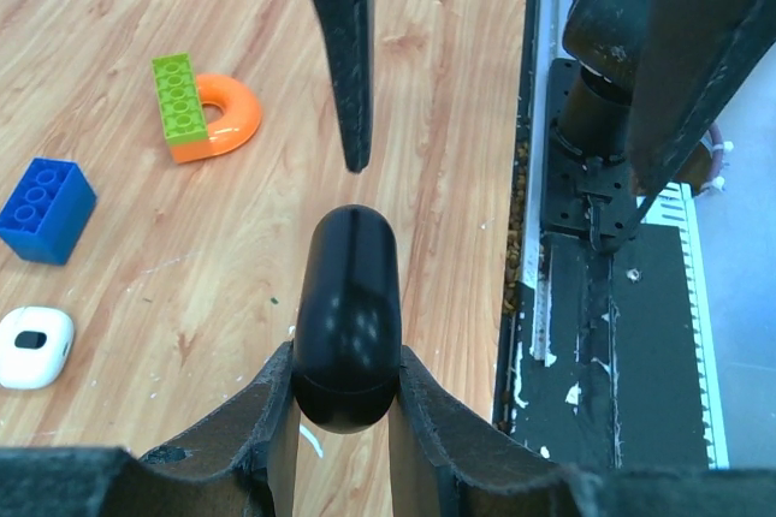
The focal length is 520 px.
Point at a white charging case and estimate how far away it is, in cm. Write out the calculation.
Location: (33, 339)
Opposite edges: (15, 389), (43, 306)
Apparent span = √((43 - 15)² + (389 - 306)²) = 88 px
Actual span ≈ 5.3 cm
Distance from the camera = focal length · actual span / apparent span = 520 · 5.3 / 88 = 31.3 cm
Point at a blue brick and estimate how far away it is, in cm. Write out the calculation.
Location: (40, 223)
Opposite edges: (21, 258), (76, 165)
Apparent span = √((76 - 21)² + (258 - 165)²) = 108 px
Actual span ≈ 7.5 cm
Distance from the camera = focal length · actual span / apparent span = 520 · 7.5 / 108 = 36.1 cm
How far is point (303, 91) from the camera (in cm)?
46.6
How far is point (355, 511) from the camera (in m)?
0.294
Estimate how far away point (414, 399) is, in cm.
10.3
